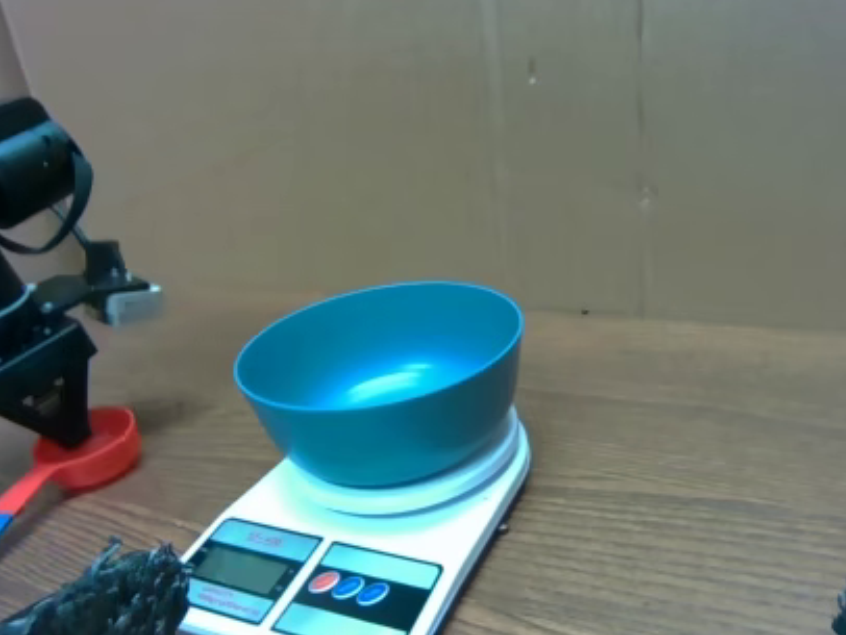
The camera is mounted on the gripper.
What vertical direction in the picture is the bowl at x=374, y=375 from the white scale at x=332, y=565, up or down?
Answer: Up.
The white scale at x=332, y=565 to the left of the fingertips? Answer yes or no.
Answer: Yes.
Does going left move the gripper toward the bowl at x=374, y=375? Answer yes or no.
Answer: Yes.
